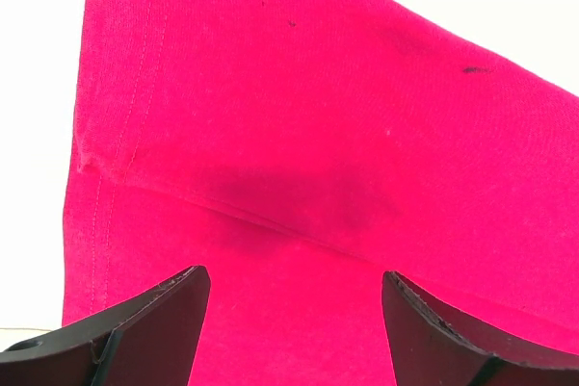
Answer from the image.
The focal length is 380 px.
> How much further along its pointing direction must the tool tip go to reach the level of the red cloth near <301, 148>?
0.060 m.
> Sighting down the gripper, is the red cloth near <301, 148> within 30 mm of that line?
Yes.
